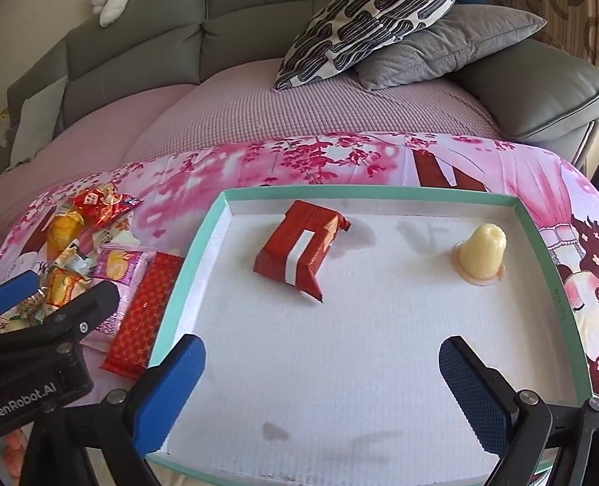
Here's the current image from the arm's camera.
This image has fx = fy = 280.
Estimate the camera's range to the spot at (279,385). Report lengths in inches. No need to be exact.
Close to 7 in.
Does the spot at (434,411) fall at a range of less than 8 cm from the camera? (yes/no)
no
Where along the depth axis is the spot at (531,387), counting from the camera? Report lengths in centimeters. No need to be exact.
The camera is 13 cm from the spot at (531,387).
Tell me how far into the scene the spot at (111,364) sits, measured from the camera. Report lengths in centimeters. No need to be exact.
I'd say 17 cm.
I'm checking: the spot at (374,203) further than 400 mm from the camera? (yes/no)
no
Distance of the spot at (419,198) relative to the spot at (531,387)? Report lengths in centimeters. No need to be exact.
19 cm or so.
